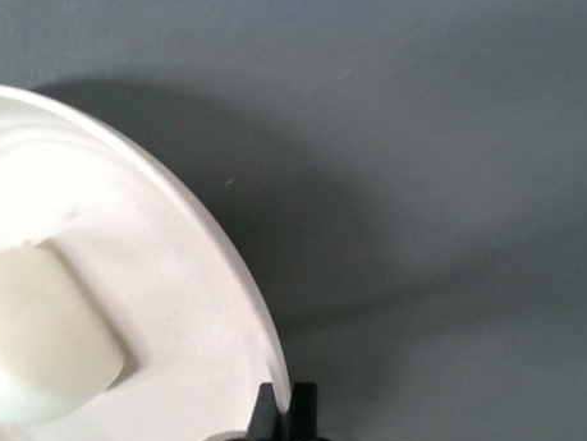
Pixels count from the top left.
The estimated depth of point (142, 216) from the camera is 16.5 centimetres.
The real-world distance between point (352, 120) and point (184, 122) is approximately 6.2 centimetres.
The distance of point (31, 225) from point (142, 216) is about 4.6 centimetres.
